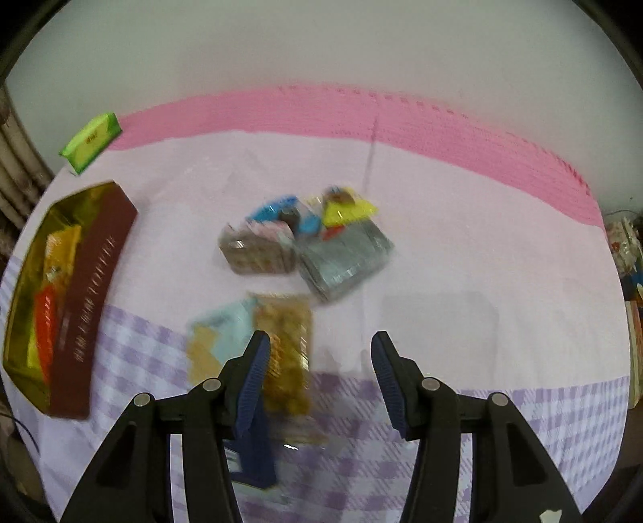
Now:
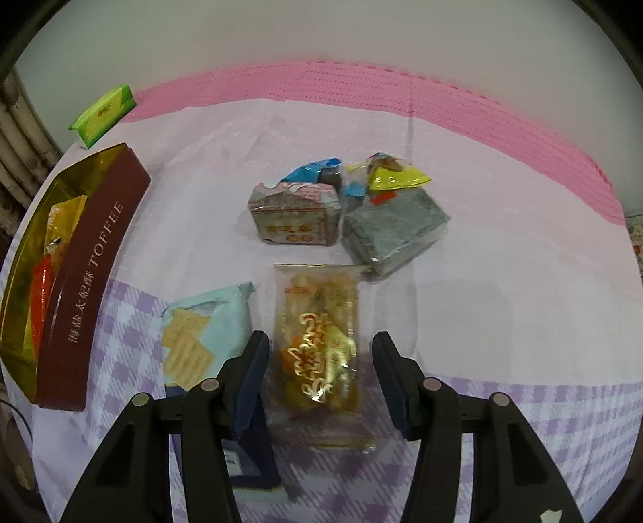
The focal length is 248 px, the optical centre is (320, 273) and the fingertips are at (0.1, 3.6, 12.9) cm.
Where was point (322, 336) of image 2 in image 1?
[282, 354]
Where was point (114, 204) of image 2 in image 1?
[107, 237]
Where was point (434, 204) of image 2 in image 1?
[379, 234]
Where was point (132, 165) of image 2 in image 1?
[121, 200]
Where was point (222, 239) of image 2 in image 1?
[201, 271]
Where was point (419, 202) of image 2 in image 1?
[365, 233]
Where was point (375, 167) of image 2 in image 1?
[328, 204]
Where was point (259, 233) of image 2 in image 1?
[230, 266]
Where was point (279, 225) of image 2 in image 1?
[245, 260]
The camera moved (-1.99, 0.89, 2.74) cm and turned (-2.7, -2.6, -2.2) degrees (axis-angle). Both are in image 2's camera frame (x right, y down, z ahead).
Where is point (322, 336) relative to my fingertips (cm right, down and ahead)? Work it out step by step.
In image 1: (282, 354)
Lens distortion: too large to triangulate
Depth ≈ 11.0 cm
Right of the camera = (x - centre x) * depth / focal length = (322 - 320) * 11.0 / 248 = 0.1 cm
Down from the camera = (y - centre y) * depth / focal length = (336 - 273) * 11.0 / 248 = 2.8 cm
From the fingertips = (right, down, depth) - fingertips = (0.1, 2.8, 11.0) - (0.1, 3.6, 12.9) = (0.0, -0.8, -1.9) cm
Would the fingertips close on that exact spot? maybe
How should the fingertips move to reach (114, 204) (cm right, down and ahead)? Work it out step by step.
In image 1: (107, 237)
Lens distortion: too large to triangulate
Depth ≈ 14.8 cm
Right of the camera ≈ -17.4 cm
Down from the camera ≈ -5.8 cm
From the fingertips = (right, down, depth) - fingertips = (-17.4, -5.8, 14.8) - (0.1, 3.6, 12.9) = (-17.5, -9.4, 1.9) cm
Would the fingertips close on that exact spot? no
